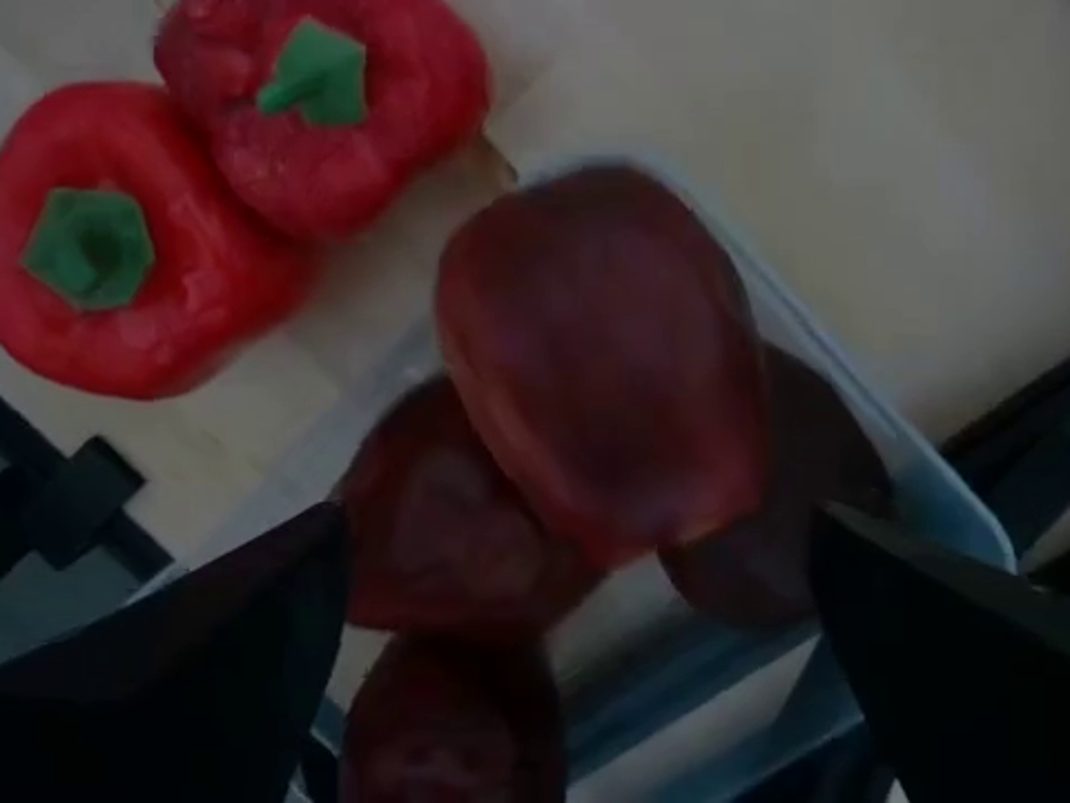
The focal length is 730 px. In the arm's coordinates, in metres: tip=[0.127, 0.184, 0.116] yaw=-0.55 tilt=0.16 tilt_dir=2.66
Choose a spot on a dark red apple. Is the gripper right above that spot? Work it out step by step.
Dark red apple: pixel (600, 358)
Going straight down, the gripper lands at: (598, 451)
Error right in the picture: about -0.001 m
Error up in the picture: about 0.017 m
Picture right, in the arm's axes = (cos(yaw), sin(yaw)) = (cos(-0.55), sin(-0.55)) = (0.853, -0.523)
Picture up, in the arm's axes = (-sin(yaw), cos(yaw)) = (0.523, 0.853)
Move = error right * picture right + error up * picture up = -0.001 * (0.853, -0.523) + 0.017 * (0.523, 0.853) = (0.008, 0.015) m
New position = tip + move = (0.127, 0.184) + (0.008, 0.015) = (0.135, 0.199) m
Length of the move = sqrt(0.008^2 + 0.015^2) = 0.017 m
Lined up (within 0.02 m)? 0.017 < 0.02, so yes
